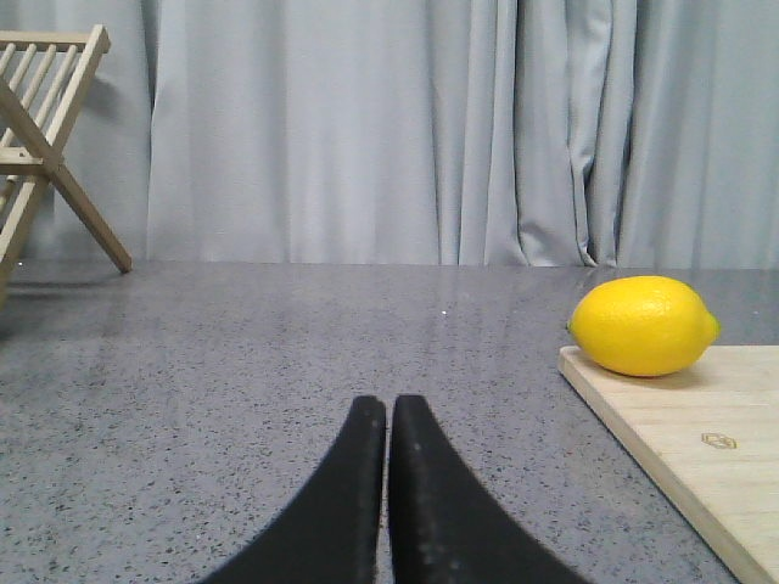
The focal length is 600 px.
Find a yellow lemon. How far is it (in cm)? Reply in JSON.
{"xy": [639, 325], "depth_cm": 37.8}
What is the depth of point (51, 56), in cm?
63.8
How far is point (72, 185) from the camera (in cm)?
58.2
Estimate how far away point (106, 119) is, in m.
0.726
